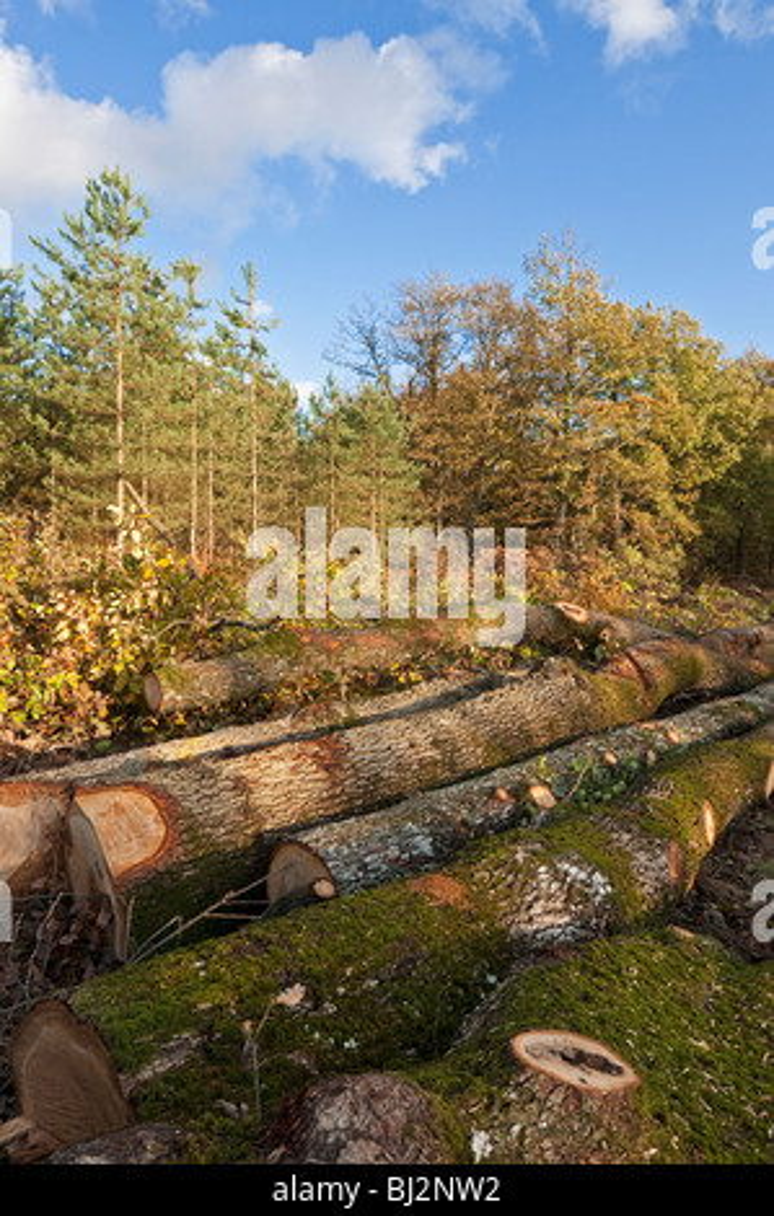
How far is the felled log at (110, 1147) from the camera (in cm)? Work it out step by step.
Opposite edges: (55, 1152), (186, 1152)
Actual size ~ 34.8 cm
Size in the image = 186 - 55 = 131 px
Focal length ~ 670 px
Distance = focal length * actual size / size in the image = 670 * 34.8 / 131 = 178.0 cm
